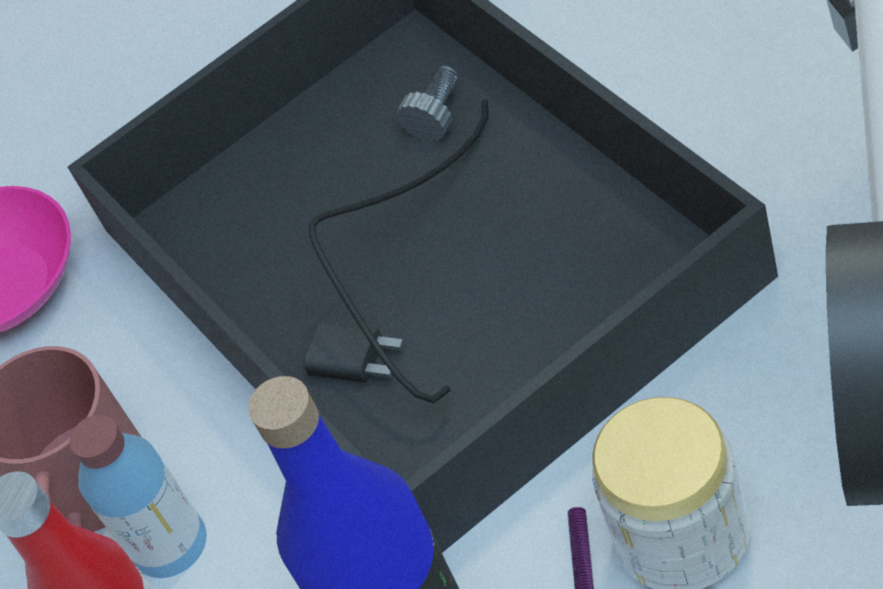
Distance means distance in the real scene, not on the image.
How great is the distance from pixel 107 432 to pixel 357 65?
42.9cm

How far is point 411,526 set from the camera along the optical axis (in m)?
1.001

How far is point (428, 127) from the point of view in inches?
55.13

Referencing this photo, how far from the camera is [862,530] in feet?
3.766

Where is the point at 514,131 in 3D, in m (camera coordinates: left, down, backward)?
(-0.052, -0.117, -1.401)

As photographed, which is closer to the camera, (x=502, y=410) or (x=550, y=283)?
(x=502, y=410)

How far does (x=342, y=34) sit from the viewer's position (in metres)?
1.469

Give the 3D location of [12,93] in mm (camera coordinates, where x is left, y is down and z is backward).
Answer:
(343, -161, -1562)

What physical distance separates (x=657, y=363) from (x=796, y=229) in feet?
0.461

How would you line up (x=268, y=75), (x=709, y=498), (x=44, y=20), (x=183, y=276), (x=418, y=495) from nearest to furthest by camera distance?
(x=709, y=498) → (x=418, y=495) → (x=183, y=276) → (x=268, y=75) → (x=44, y=20)

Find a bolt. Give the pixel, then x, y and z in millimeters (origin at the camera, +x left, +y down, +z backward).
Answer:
[580, 548], at (-84, 152, -1170)

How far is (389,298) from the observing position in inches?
52.62

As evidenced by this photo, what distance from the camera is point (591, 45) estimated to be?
56.57 inches

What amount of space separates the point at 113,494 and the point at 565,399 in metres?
0.280

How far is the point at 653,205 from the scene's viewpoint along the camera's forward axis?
4.359 feet

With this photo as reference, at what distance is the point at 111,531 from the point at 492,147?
1.296 ft

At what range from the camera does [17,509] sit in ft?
3.331
